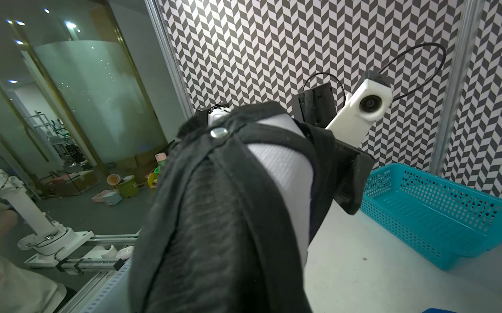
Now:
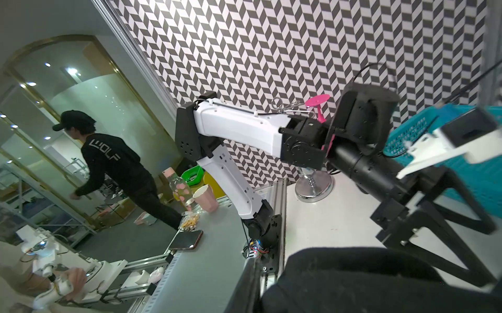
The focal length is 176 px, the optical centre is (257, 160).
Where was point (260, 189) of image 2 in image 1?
hidden
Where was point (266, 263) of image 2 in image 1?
hidden
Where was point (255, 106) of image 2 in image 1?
hidden
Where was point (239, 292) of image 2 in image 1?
on the gripper
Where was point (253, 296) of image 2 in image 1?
on the gripper
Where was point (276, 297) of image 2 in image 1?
on the gripper
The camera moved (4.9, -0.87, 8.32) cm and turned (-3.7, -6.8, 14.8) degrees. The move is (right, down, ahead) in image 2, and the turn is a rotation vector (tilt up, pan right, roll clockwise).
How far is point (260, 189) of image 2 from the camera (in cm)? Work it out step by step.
In image 1: hidden, so can't triangulate
Depth ≈ 78.7 cm
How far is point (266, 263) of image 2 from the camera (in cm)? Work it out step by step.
In image 1: hidden, so can't triangulate
Depth ≈ 47.6 cm
